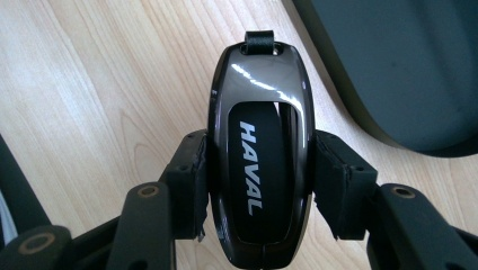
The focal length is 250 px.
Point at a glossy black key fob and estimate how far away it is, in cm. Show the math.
Location: (259, 146)
Edge pixels: (207, 150), (310, 150)
Apparent size = 310 - 207 = 103 px
Physical size ≈ 3.4 cm
Distance = focal length * physical size / apparent size = 250 * 3.4 / 103 = 8.3 cm
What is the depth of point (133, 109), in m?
0.203
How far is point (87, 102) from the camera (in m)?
0.203
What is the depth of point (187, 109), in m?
0.203
